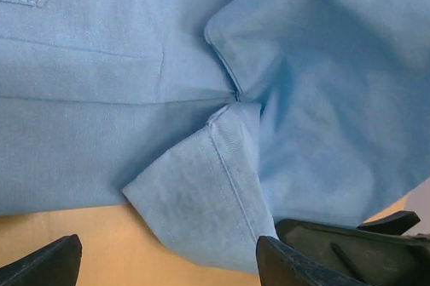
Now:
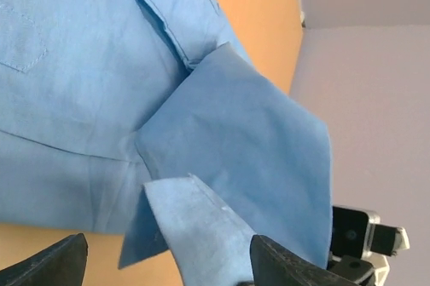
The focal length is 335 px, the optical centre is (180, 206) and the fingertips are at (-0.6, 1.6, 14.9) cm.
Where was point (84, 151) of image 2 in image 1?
[155, 99]
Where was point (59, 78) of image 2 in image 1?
[95, 2]
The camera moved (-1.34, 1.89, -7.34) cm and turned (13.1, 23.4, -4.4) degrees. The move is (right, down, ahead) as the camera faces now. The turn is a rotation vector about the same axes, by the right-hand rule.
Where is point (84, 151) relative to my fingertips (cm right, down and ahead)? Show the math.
In image 1: (155, 99)
Lens distortion: small
Without the rotation = (155, 99) rotated by (-13.1, -23.4, 4.4) degrees = (15, 165)
Parallax in x = 15 − 84 = -69 px
Pixels from centre = 15 − 180 = -165 px
Depth = (focal length × move right − pixels from centre × move ahead) ÷ parallax = (335 × (-1.34) − (-165) × (-7.34)) ÷ (-69) = (-448.9 − 1211.1) ÷ (-69) = -1660 ÷ (-69) = 24.1 cm
Right of the camera = (x − centre x) × depth ÷ focal length = (84 − 180) × 24.1 ÷ 335 = -6.9 cm
Down from the camera = (y − centre y) × depth ÷ focal length = (151 − 206) × 24.1 ÷ 335 = -4.0 cm
Offset = (right, down, depth) − fingertips = (-6.9, -4.0, 24.1) − (-0.6, 1.6, 14.9) = (-6.3, -5.6, 9.2) cm
Would the fingertips close on that exact spot? no
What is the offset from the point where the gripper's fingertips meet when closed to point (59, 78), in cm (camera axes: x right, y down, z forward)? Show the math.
In image 1: (95, 2)
Lens distortion: small
Without the rotation = (95, 2) rotated by (-13.1, -23.4, 4.4) degrees = (-40, 57)
Parallax in x = -40 − 59 = -99 px
Pixels from centre = -40 − 180 = -220 px
Depth = (focal length × move right − pixels from centre × move ahead) ÷ parallax = (335 × (-1.34) − (-220) × (-7.34)) ÷ (-99) = (-448.9 − 1614.8) ÷ (-99) = -2063.7 ÷ (-99) = 20.8 cm
Right of the camera = (x − centre x) × depth ÷ focal length = (59 − 180) × 20.8 ÷ 335 = -7.5 cm
Down from the camera = (y − centre y) × depth ÷ focal length = (78 − 206) × 20.8 ÷ 335 = -7.9 cm
Offset = (right, down, depth) − fingertips = (-7.5, -7.9, 20.8) − (-0.6, 1.6, 14.9) = (-6.9, -9.5, 5.9) cm
Would the fingertips close on that exact spot? no
